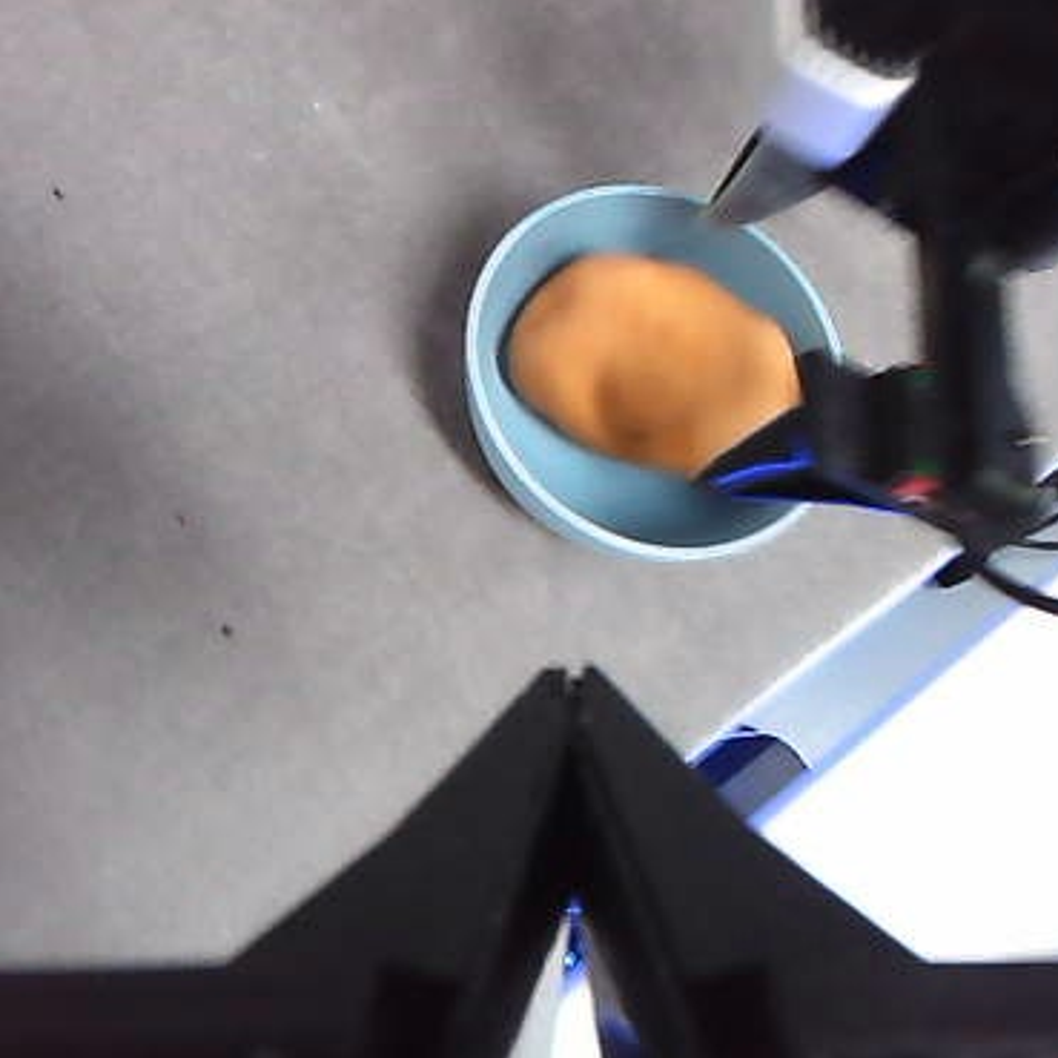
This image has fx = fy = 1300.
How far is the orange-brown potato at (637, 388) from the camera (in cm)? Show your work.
Actual size ≈ 6.5 cm
Endpoints: (597, 448), (712, 280)
Size in pixels = √((712 − 597)² + (448 − 280)²) = 204 px
Depth = focal length × actual size ÷ size in pixels = 1300 × 6.5 ÷ 204 = 41.4 cm
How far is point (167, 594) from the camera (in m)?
0.38
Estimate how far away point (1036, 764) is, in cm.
44.5
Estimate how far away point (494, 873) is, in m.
0.09
